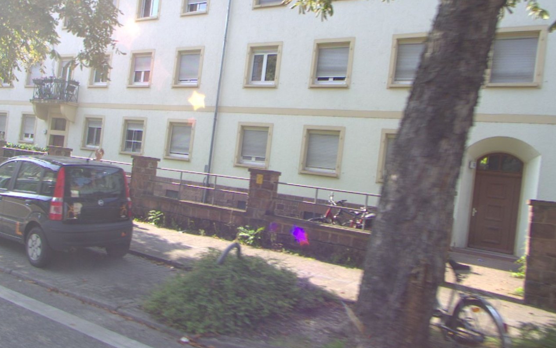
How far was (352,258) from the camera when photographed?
8566 millimetres

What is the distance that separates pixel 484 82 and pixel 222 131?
13785 millimetres

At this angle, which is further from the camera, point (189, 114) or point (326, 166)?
point (189, 114)

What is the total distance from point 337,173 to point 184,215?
21.2 ft

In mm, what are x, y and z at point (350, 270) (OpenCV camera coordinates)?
(1322, 1717, 8212)

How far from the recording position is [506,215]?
45.1 ft

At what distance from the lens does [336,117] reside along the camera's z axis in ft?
50.3

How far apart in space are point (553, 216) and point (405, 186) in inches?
181

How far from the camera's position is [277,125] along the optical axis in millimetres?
16245

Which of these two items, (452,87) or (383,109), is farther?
(383,109)

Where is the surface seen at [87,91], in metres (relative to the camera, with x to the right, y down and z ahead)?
(-9.56, -3.97, 20.83)

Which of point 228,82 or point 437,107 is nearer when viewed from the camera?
point 437,107

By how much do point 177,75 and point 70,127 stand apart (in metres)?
7.04

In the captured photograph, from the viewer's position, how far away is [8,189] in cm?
625

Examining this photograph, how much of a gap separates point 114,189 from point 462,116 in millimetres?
5023

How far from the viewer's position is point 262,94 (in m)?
16.6

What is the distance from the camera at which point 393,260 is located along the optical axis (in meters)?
4.14

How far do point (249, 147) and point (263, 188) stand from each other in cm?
745

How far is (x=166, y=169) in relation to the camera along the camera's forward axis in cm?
1836

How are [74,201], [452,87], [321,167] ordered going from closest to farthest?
[452,87] < [74,201] < [321,167]

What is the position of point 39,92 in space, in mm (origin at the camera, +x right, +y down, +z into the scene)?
(-12370, -4083, 21332)

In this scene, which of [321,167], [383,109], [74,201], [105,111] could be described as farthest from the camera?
[105,111]

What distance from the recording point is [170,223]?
10.5m
